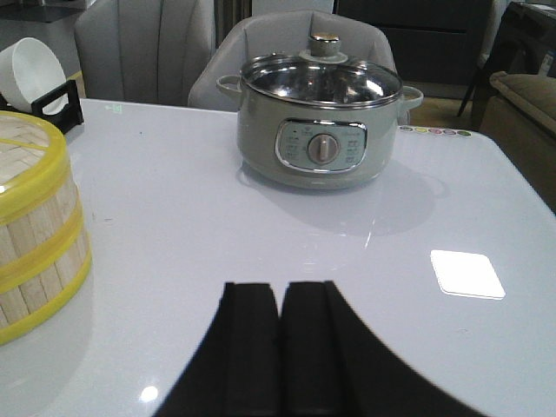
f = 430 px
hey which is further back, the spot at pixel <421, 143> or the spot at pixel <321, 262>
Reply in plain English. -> The spot at pixel <421, 143> is more distant.
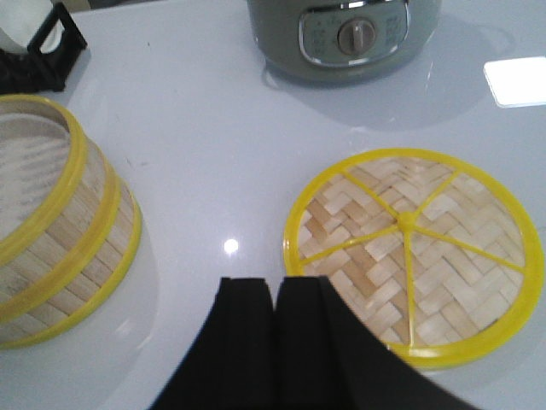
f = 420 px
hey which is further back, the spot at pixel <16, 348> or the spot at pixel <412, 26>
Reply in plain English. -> The spot at pixel <412, 26> is more distant.
